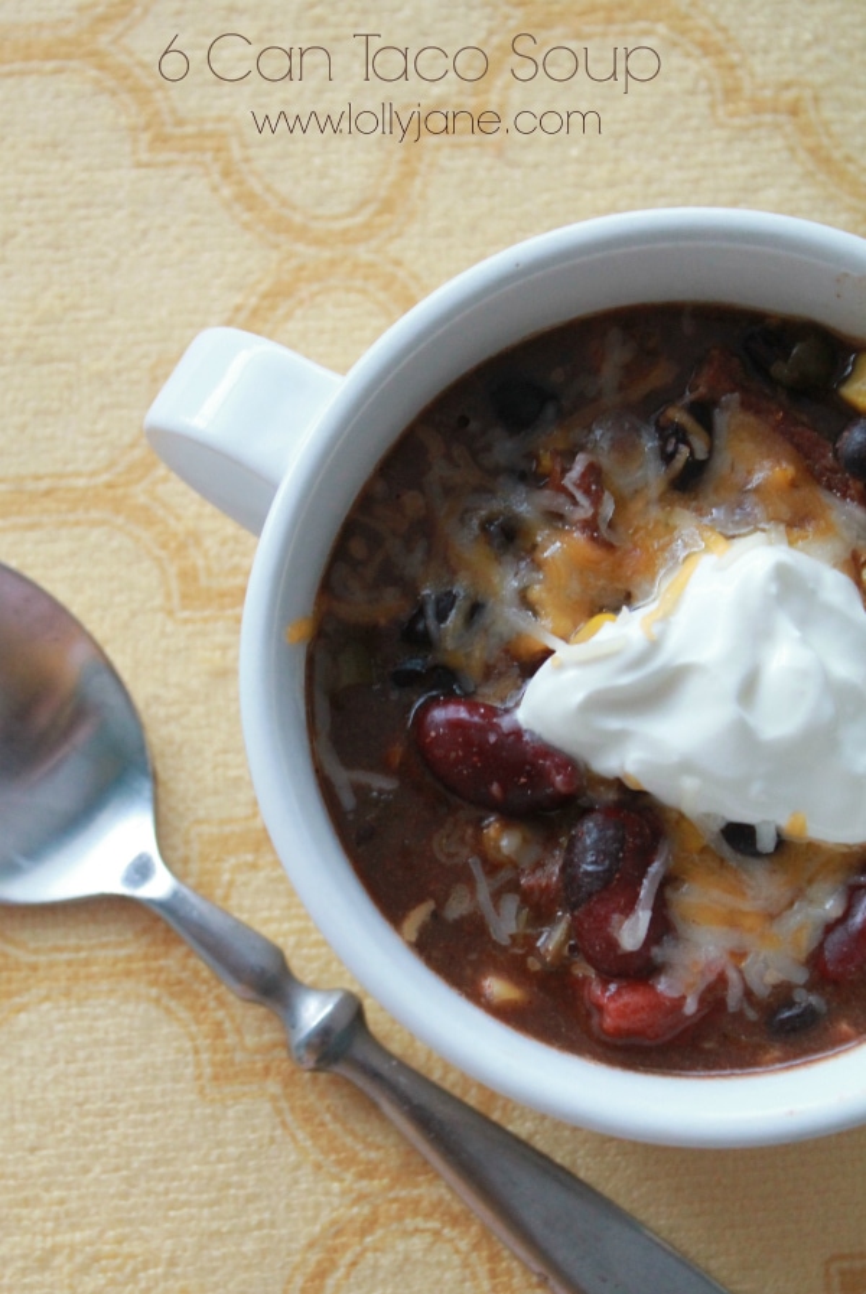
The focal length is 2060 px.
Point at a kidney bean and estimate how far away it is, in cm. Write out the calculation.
Location: (492, 758)
Opposite edges: (416, 717), (572, 798)
Apparent size = sqrt((572 - 416)**2 + (798 - 717)**2) = 176 px
Physical size ~ 2.0 cm
Depth = focal length * physical size / apparent size = 2060 * 2.0 / 176 = 23.4 cm
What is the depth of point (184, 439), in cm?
23.2
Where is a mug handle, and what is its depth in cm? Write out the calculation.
Location: (237, 419)
Opposite edges: (204, 496), (270, 342)
Apparent size = sqrt((270 - 204)**2 + (496 - 342)**2) = 168 px
Physical size ~ 1.9 cm
Depth = focal length * physical size / apparent size = 2060 * 1.9 / 168 = 23.3 cm
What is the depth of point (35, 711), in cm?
26.9
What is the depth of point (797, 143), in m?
0.28
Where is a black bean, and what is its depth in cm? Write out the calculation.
Location: (592, 857)
Opposite edges: (572, 910), (608, 814)
Apparent size = sqrt((608 - 572)**2 + (910 - 814)**2) = 103 px
Physical size ~ 1.2 cm
Depth = focal length * physical size / apparent size = 2060 * 1.2 / 103 = 24.0 cm
